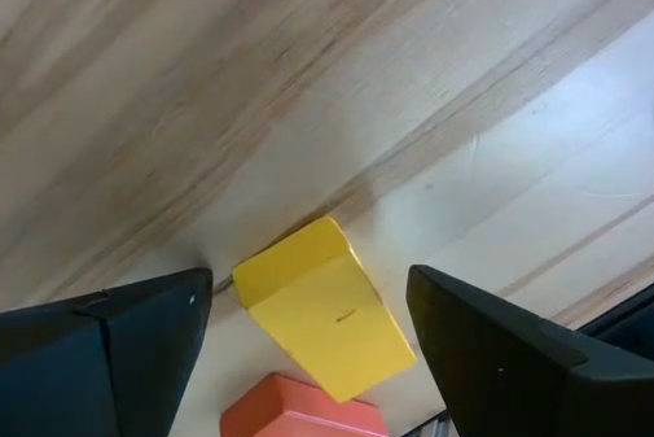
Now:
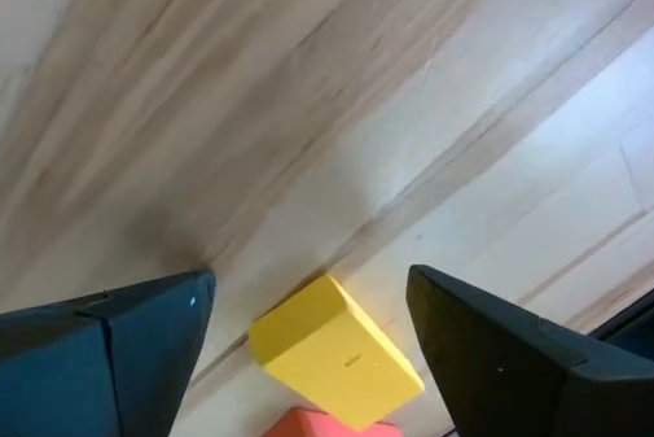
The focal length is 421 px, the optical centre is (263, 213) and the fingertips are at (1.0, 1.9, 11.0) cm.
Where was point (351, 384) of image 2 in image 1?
[342, 343]
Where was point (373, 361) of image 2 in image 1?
[368, 318]
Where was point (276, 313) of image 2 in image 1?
[265, 256]
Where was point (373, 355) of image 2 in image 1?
[368, 312]
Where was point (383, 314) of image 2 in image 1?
[380, 274]
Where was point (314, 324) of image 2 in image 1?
[307, 268]
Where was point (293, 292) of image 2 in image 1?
[287, 233]
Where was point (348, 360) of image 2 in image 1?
[340, 315]
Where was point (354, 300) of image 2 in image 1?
[352, 248]
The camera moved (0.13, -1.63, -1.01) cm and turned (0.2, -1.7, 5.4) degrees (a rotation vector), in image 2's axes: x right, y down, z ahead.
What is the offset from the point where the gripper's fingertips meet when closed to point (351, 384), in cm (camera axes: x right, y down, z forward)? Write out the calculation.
Same point in image 1: (342, 343)
Lens distortion: small
Without the rotation = (342, 343) rotated by (-0.2, 1.7, -5.4) degrees = (367, 337)
Disparity in y = 337 - 384 = -47 px
Pixels from centre = 337 - 213 = 124 px
Depth = (focal length · move down - pixels from centre · move ahead) / disparity = (421 · (-1.63) - 124 · (-1.01)) / (-47) = (-686.23 - (-125.24)) / (-47) = -560.99 / (-47) = 11.9 cm
Right of the camera = (x - centre x) · depth / focal length = (351 - 263) · 11.9 / 421 = 2.5 cm
Down from the camera = (y - centre y) · depth / focal length = (384 - 213) · 11.9 / 421 = 4.8 cm
From the fingertips = (right, down, depth) - fingertips = (2.5, 4.8, 11.9) - (1.0, 1.9, 11.0) = (1.5, 2.9, 0.9) cm
Between the fingers? no
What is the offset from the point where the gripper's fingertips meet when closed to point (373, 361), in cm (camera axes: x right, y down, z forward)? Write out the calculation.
Same point in image 1: (368, 318)
Lens distortion: small
Without the rotation = (368, 318) rotated by (-0.2, 1.7, -5.4) degrees = (391, 309)
Disparity in y = 309 - 361 = -52 px
Pixels from centre = 309 - 213 = 96 px
Depth = (focal length · move down - pixels from centre · move ahead) / disparity = (421 · (-1.63) - 96 · (-1.01)) / (-52) = (-686.23 - (-96.96)) / (-52) = -589.27 / (-52) = 11.3 cm
Right of the camera = (x - centre x) · depth / focal length = (373 - 263) · 11.3 / 421 = 3.0 cm
Down from the camera = (y - centre y) · depth / focal length = (361 - 213) · 11.3 / 421 = 4.0 cm
From the fingertips = (right, down, depth) - fingertips = (3.0, 4.0, 11.3) - (1.0, 1.9, 11.0) = (2.0, 2.1, 0.3) cm
Between the fingers? no
